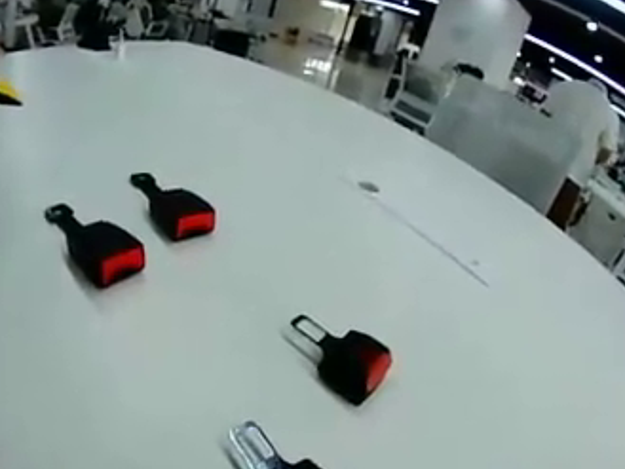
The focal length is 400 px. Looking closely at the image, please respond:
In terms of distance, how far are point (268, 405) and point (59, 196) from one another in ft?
1.114

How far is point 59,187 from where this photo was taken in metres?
0.415

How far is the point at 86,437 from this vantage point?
19.3cm

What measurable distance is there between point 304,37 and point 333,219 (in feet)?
20.208

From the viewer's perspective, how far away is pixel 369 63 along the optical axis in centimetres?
578.7

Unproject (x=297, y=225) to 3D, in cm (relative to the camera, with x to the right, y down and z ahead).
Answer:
(-1.8, -1.1, 48.3)

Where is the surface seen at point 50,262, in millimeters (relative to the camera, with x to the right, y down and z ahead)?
(-233, 16, 307)

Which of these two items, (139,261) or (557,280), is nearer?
(139,261)

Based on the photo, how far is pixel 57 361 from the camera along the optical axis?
0.230 meters

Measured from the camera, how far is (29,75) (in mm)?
856

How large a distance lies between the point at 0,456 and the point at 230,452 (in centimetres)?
14.8

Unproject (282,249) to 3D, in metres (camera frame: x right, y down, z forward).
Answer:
(-0.032, 0.016, 0.428)

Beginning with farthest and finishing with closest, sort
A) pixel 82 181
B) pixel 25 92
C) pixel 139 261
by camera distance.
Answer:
pixel 25 92, pixel 82 181, pixel 139 261

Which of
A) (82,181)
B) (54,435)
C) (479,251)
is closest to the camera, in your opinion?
(54,435)

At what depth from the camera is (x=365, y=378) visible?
0.279 meters

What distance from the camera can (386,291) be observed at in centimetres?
42.5

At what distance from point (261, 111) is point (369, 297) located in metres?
0.618

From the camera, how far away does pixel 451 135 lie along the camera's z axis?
118.8cm

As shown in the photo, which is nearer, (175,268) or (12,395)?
(12,395)

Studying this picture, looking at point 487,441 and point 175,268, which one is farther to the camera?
point 175,268

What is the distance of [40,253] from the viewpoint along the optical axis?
0.313 metres

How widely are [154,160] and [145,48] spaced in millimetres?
1211

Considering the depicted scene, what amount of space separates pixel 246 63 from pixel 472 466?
152.7 centimetres
